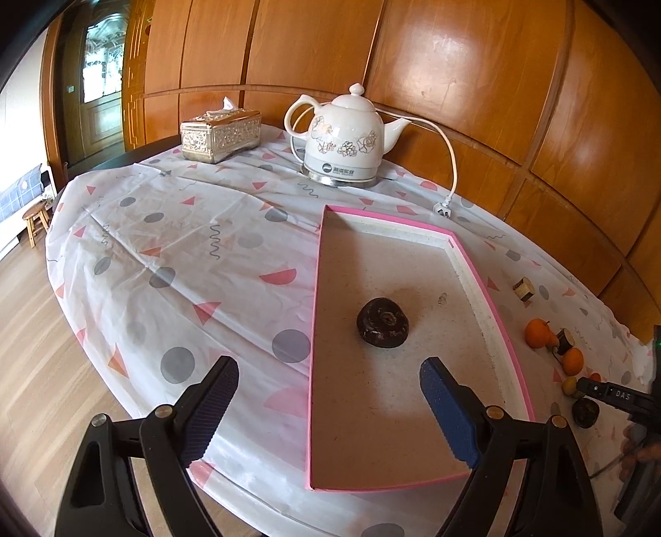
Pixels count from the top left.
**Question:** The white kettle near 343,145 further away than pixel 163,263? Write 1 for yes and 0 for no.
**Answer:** 1

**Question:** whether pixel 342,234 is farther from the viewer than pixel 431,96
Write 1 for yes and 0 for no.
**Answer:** 0

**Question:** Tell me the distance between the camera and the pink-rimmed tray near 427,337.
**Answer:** 224 millimetres

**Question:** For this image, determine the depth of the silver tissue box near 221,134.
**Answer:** 425 millimetres

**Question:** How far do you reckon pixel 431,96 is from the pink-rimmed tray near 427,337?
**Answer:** 483 millimetres

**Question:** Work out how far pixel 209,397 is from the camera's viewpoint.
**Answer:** 78 millimetres

